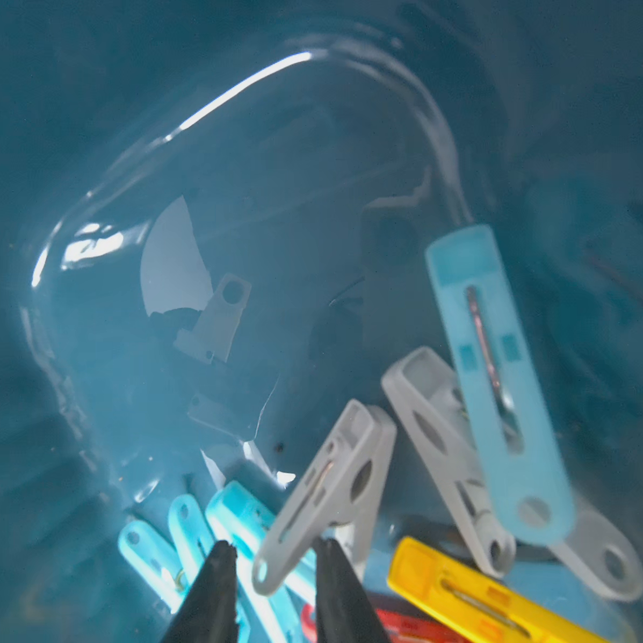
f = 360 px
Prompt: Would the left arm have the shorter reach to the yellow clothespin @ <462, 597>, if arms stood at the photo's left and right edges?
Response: No

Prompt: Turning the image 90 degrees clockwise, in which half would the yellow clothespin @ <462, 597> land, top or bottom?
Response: Bottom

